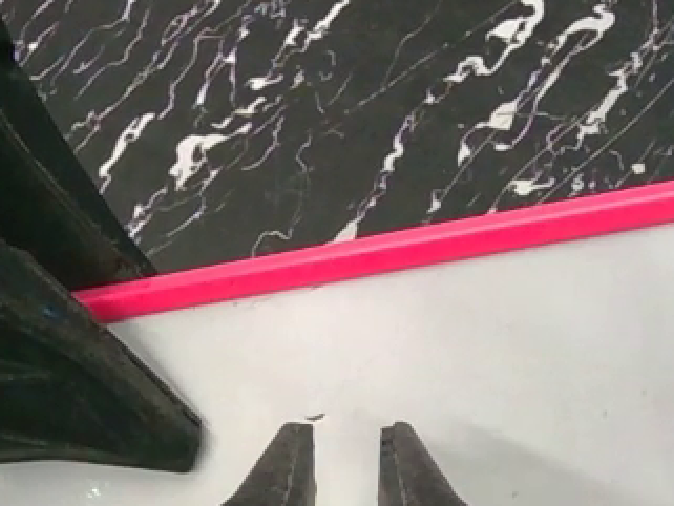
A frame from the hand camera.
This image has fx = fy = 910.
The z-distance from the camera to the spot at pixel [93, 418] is 17.7 cm.
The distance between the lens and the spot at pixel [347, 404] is 17.8 cm.
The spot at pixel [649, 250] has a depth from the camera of 15.8 cm.
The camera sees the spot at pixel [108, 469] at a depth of 19.8 cm.
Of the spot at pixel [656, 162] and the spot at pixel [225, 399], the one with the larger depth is the spot at pixel [656, 162].
